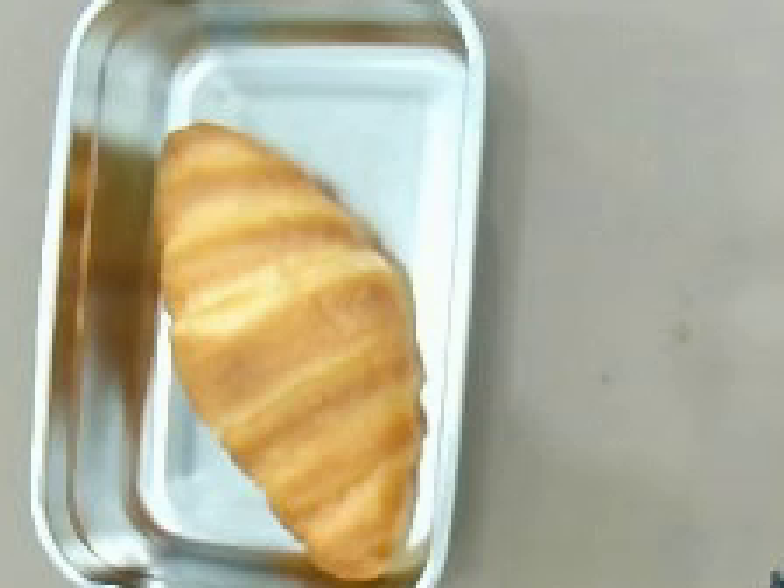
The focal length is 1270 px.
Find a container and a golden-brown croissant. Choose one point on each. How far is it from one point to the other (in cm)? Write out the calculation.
Container: pixel (351, 71), depth ≈ 39.3 cm
Golden-brown croissant: pixel (288, 302), depth ≈ 34.9 cm
Offset in the image plane ≈ 7.5 cm
Depth offset = 39.3 - 34.9 = 4.4 cm
Straight-line distance = sqrt(offset in the image plane^2 + depth offset^2) = sqrt(7.5^2 + 4.4^2) = 8.7 cm
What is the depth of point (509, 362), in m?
0.38
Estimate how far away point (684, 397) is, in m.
0.36
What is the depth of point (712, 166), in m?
0.36
